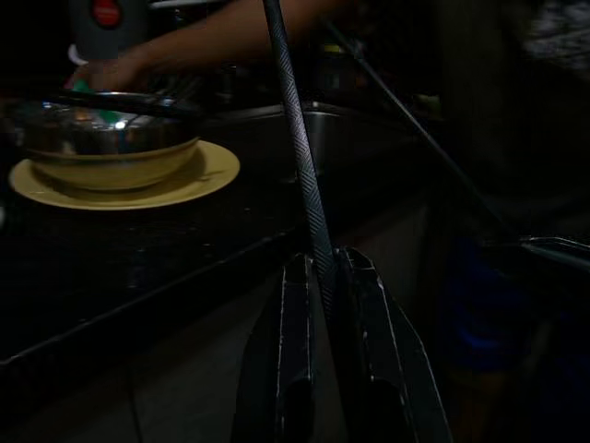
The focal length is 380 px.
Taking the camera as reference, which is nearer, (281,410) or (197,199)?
(281,410)

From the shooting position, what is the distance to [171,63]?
1.423ft

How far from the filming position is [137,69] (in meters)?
0.426

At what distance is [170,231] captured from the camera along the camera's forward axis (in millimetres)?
311

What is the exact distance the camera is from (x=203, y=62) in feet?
1.452

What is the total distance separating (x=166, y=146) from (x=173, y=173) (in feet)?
0.134

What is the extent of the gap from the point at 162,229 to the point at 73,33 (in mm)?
417

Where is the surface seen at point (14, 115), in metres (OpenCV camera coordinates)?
(-0.234, -0.087, 0.303)

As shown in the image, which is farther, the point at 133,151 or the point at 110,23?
the point at 110,23

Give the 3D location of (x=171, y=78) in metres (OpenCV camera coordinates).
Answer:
(-0.151, -0.170, 0.442)

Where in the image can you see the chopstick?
(300, 148)

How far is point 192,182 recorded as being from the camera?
38.8cm

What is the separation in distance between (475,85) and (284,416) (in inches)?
19.46

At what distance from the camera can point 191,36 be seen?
0.427 meters

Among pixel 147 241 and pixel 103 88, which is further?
pixel 103 88

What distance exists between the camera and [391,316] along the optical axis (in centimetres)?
7.8

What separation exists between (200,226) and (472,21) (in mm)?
378

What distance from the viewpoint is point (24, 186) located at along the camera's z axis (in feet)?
1.046
